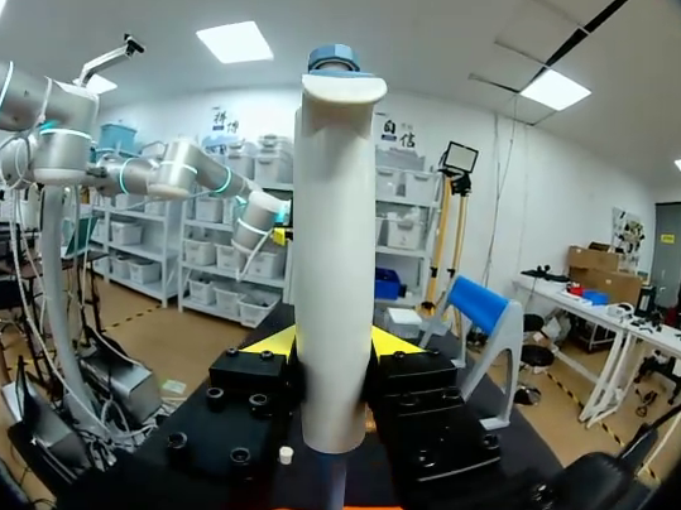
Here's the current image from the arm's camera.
Operator: So how far is the spot at (144, 234) from the spot at (267, 70)?
A: 7.6 metres B: 2.6 metres C: 1.5 metres D: 4.4 metres
Robot: B
Operator: Tell me the distance between the camera and the spot at (144, 234).
A: 4.8 metres B: 2.8 metres
Robot: B
Operator: What's the range from the camera to the spot at (132, 140)?
A: 2.5 metres B: 5.0 metres C: 1.3 metres D: 9.9 metres
Robot: A
Operator: How far is the spot at (509, 78) from where the picture was taken?
A: 1.7 metres B: 0.9 metres
Robot: A
Operator: i need the depth for the spot at (269, 104)
A: 2.6 metres B: 5.3 metres
Robot: A
Operator: Distance of the spot at (267, 70) from the lens?
A: 3.4 metres B: 5.1 metres C: 2.2 metres
Robot: C
